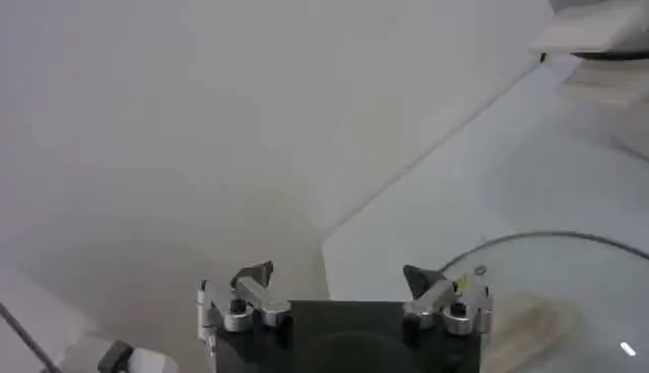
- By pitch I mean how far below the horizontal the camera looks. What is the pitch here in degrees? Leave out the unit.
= 21
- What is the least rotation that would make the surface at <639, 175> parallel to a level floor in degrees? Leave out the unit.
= 0
